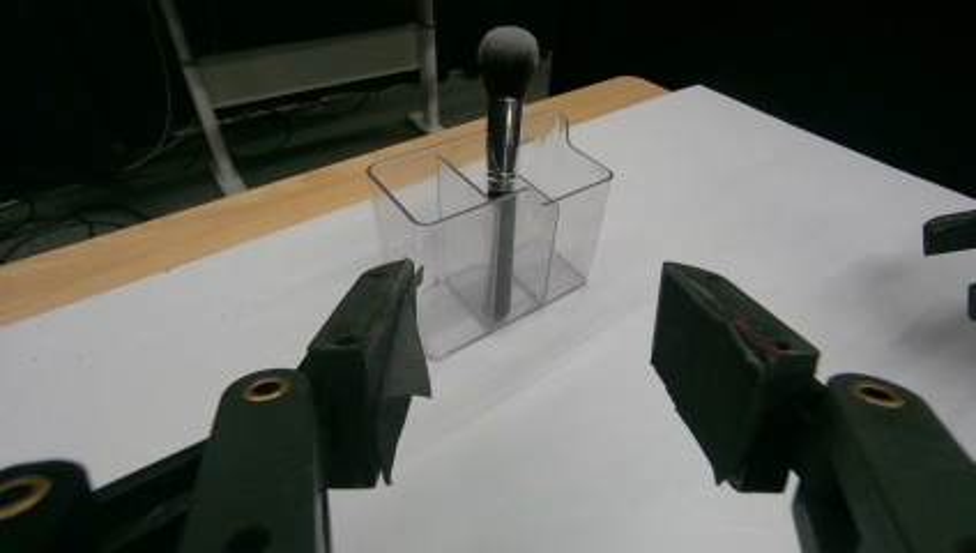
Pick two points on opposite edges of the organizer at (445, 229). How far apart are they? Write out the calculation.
Physical size ≈ 11.5 cm
Edge pixels: (462, 137), (538, 308)
Size in pixels = √((538 − 462)² + (308 − 137)²) = 187 px
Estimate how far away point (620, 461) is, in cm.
25.3
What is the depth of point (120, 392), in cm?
27.1
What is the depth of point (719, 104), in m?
0.56
